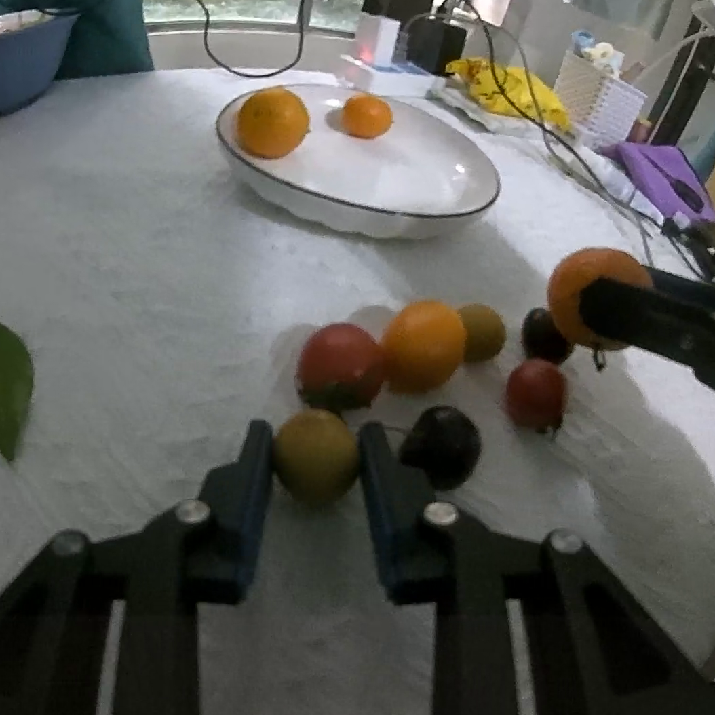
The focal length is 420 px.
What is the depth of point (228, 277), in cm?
17.5
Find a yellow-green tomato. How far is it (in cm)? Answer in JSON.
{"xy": [316, 465], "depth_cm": 10.5}
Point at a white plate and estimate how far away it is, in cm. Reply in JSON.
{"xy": [424, 203], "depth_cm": 23.5}
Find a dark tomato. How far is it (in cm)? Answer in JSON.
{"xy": [441, 445], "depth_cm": 12.0}
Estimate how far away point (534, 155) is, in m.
0.35
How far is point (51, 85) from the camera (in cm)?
30.0
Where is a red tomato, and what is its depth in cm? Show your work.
Position in the image: (341, 367)
Edges: (296, 368), (383, 368)
Apparent size = 383 - 296 = 87 px
Actual size: about 2.8 cm
Depth = focal length * actual size / apparent size = 420 * 2.8 / 87 = 13.5 cm
